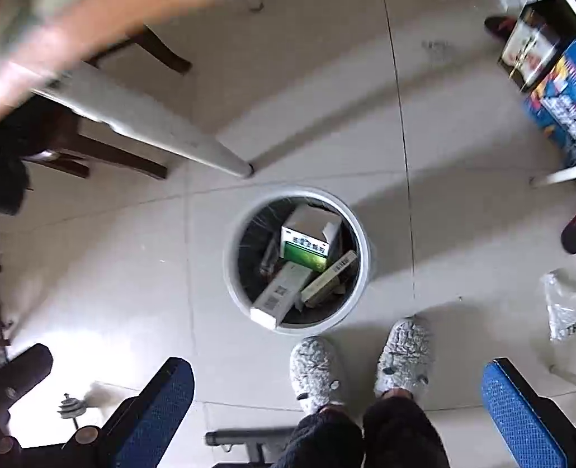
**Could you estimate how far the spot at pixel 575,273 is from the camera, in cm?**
About 63.6 centimetres.

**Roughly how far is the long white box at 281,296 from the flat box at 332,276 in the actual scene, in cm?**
9.9 centimetres or so.

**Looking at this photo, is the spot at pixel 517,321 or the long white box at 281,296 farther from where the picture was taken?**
The spot at pixel 517,321 sits farther back.

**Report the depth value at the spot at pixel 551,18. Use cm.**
Maybe 44.7 centimetres.

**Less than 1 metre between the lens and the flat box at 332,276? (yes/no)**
Yes.

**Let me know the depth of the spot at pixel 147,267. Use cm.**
I'd estimate 98.0 centimetres.

